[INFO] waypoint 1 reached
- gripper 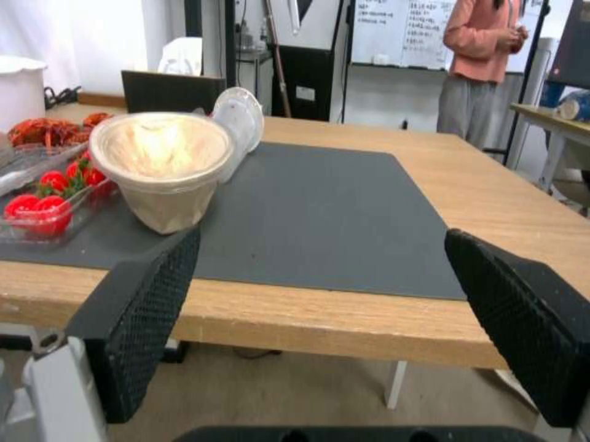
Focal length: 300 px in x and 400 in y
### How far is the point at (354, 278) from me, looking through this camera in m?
0.269

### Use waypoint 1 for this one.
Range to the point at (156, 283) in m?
0.084

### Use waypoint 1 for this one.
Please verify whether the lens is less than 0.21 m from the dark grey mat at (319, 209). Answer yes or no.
No.

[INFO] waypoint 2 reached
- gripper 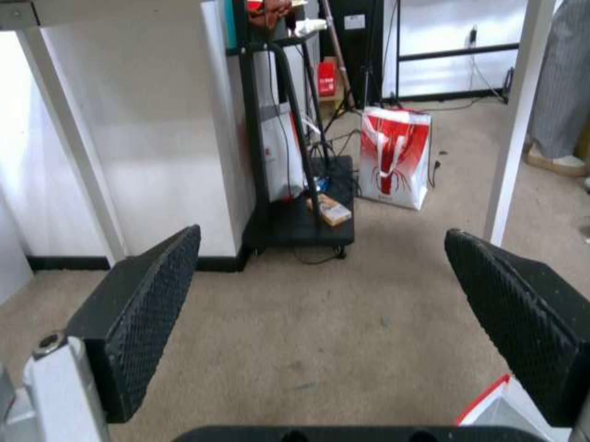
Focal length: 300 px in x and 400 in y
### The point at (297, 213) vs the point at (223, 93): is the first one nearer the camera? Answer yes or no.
No.

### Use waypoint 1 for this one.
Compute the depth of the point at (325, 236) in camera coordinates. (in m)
0.323

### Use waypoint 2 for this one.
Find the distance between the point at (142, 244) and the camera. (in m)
1.098

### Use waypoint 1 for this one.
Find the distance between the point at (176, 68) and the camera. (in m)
0.720

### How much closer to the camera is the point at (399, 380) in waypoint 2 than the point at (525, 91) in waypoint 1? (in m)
1.846

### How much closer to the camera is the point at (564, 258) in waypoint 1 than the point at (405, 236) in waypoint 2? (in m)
0.833

